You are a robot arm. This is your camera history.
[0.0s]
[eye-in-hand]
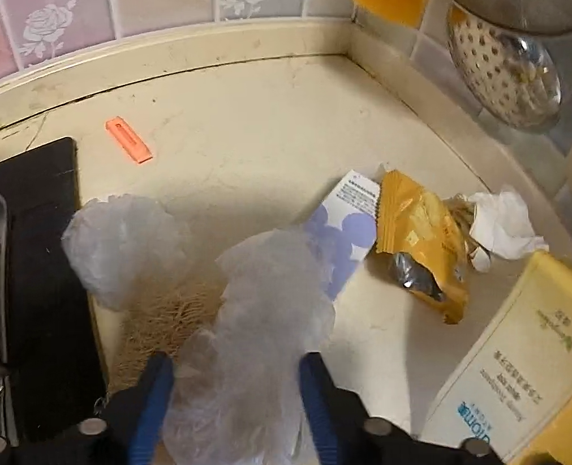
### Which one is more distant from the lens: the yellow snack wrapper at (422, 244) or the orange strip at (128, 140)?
orange strip

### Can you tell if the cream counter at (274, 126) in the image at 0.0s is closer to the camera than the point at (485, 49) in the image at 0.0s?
no

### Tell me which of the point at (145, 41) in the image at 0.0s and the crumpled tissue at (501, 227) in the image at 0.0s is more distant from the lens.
point at (145, 41) in the image at 0.0s

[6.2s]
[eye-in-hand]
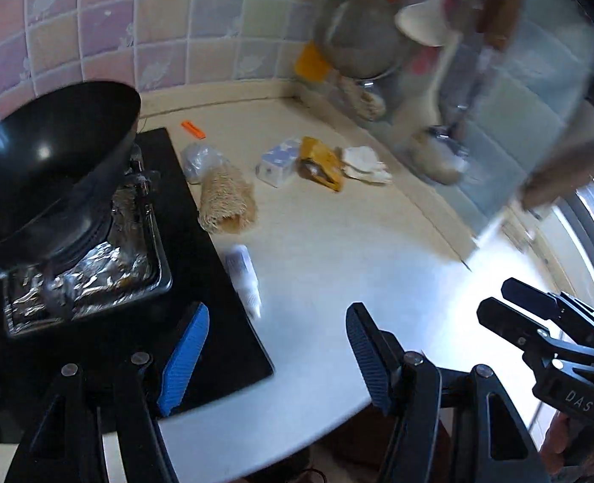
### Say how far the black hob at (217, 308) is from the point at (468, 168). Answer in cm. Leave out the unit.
41.2

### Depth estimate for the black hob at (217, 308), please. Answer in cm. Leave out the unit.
24.1

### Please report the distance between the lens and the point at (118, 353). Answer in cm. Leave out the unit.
18.4

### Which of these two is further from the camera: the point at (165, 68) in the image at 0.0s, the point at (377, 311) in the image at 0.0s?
point at (165, 68) in the image at 0.0s

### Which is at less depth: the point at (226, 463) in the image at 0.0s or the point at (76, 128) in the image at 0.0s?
point at (226, 463) in the image at 0.0s

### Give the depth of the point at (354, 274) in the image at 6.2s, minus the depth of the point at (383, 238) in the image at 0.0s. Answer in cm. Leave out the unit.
12.9

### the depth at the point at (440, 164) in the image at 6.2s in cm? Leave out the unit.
36.0

